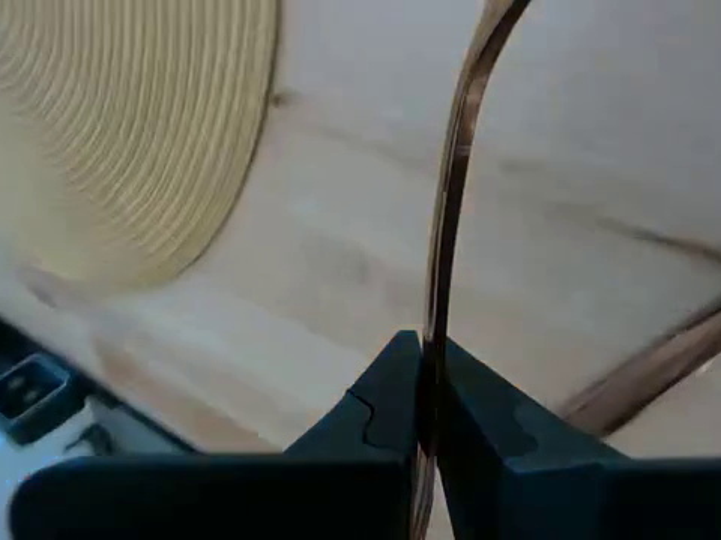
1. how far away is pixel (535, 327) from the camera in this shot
138 mm
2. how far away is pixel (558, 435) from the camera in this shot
62 mm
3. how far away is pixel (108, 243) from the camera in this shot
242 mm
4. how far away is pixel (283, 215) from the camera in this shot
172 mm
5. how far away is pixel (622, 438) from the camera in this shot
139 mm
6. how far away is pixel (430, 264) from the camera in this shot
148 mm
